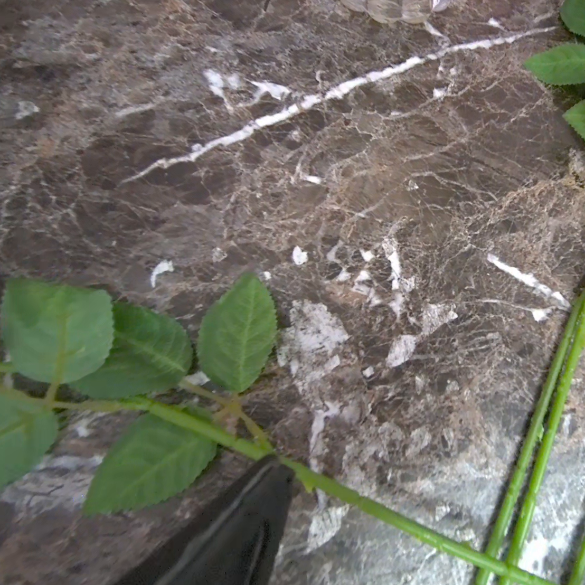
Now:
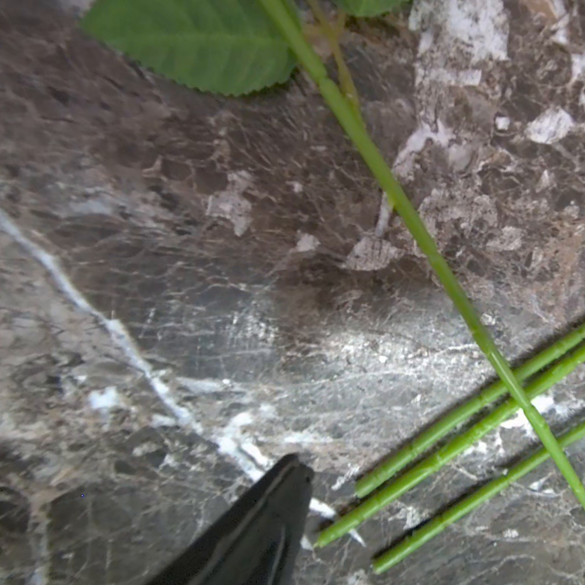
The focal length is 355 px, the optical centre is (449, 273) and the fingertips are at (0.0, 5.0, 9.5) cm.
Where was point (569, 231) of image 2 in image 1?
[460, 400]
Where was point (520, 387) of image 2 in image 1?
[501, 559]
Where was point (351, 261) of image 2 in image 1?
[312, 541]
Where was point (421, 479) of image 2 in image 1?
out of view
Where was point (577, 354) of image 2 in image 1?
[533, 486]
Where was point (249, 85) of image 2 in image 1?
[193, 476]
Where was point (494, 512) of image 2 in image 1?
out of view
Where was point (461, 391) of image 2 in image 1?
out of view
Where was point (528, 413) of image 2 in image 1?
[521, 580]
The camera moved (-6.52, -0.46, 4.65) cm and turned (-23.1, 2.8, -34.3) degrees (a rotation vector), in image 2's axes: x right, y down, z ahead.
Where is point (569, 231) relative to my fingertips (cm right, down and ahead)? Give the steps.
Match in image 1: (460, 400)
Lens distortion: small
Corrected for the turn = (460, 400) rotated by (23.1, -2.8, 34.3) degrees = (414, 240)
Shift in x = 414 − 569 = -155 px
Pixels from centre = 414 − 449 = -35 px
Depth = (focal length × move right − pixels from centre × move ahead) / shift = (355 × (-6.52) − (-35) × 4.65) / (-155) = (-2314.6 − (-162.75)) / (-155) = -2151.85 / (-155) = 13.9 cm
Right of the camera = (x − centre x) × depth / focal length = (569 − 449) × 13.9 / 355 = 4.7 cm
Down from the camera = (y − centre y) × depth / focal length = (231 − 273) × 13.9 / 355 = -1.6 cm
Offset = (right, down, depth) − fingertips = (4.7, -1.6, 13.9) − (0.0, 5.0, 9.5) = (4.7, -6.6, 4.4) cm
Is that point where the fingertips would close? no
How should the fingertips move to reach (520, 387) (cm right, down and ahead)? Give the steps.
Match in image 1: (501, 559)
Lens distortion: small
Corrected for the turn = (501, 559) rotated by (23.1, -2.8, 34.3) degrees = (375, 360)
Shift in x = 375 − 520 = -145 px
Pixels from centre = 375 − 449 = -74 px
Depth = (focal length × move right − pixels from centre × move ahead) / shift = (355 × (-6.52) − (-74) × 4.65) / (-145) = (-2314.6 − (-344.1)) / (-145) = -1970.5 / (-145) = 13.6 cm
Right of the camera ≈ 2.7 cm
Down from the camera ≈ 4.1 cm
Offset = (right, down, depth) − fingertips = (2.7, 4.1, 13.6) − (0.0, 5.0, 9.5) = (2.7, -0.9, 4.1) cm
Is that point where the fingertips would close? no
